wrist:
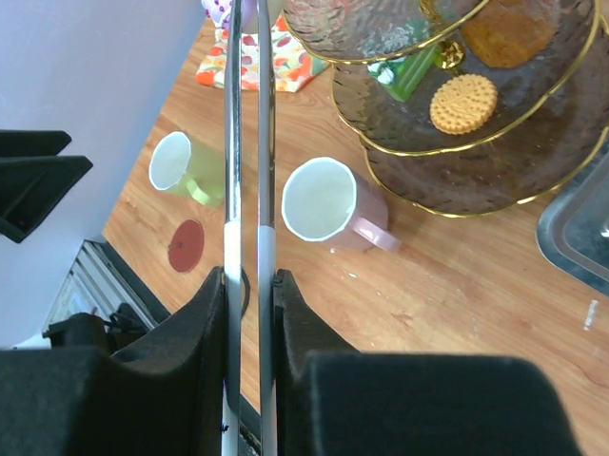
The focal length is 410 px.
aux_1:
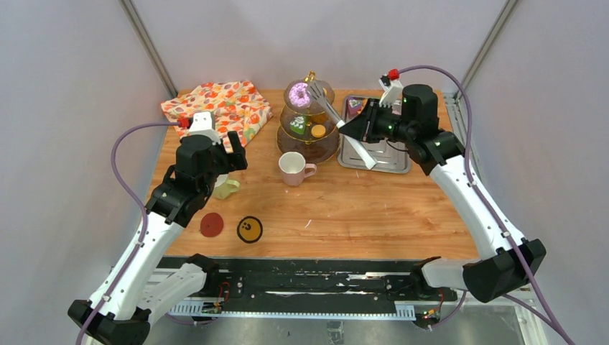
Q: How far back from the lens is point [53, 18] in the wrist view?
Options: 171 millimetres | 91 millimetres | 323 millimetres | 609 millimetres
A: 609 millimetres
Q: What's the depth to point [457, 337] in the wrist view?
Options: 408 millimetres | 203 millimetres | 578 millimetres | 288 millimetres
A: 408 millimetres
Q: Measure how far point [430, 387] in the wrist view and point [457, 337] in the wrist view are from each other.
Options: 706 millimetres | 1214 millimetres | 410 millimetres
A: 410 millimetres
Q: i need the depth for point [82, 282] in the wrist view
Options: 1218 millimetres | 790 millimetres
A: 790 millimetres
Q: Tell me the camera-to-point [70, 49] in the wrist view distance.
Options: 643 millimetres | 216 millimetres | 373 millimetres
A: 643 millimetres
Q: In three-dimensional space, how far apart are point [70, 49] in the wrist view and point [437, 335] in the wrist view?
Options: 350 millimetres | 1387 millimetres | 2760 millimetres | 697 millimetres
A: 697 millimetres
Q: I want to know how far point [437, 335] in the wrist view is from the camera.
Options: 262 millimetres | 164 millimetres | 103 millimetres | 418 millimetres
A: 418 millimetres
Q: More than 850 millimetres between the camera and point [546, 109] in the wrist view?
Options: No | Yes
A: No
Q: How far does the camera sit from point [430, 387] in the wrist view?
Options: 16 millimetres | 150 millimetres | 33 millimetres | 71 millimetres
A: 33 millimetres
